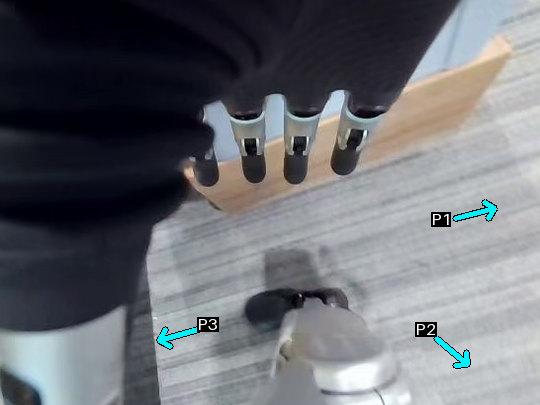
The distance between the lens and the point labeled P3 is 566 mm.
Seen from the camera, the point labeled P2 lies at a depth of 516 mm.
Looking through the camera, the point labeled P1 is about 586 mm away.
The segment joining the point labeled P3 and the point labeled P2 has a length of 517 mm.
